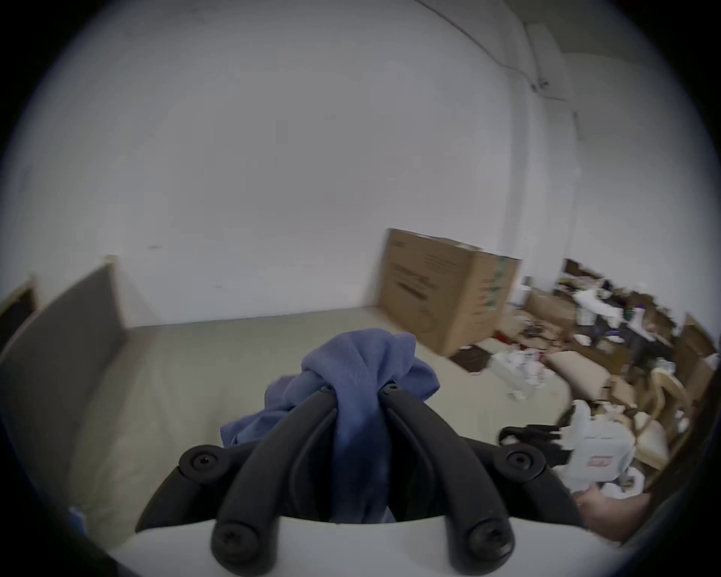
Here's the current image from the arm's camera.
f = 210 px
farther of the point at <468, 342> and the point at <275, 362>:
point at <468, 342>
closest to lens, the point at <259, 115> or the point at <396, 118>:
point at <259, 115>
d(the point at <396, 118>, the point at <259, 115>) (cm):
76.9
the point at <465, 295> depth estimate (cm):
81.8
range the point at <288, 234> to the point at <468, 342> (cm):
105.5
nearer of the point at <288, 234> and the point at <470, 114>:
point at <288, 234>
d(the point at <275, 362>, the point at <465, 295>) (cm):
80.7
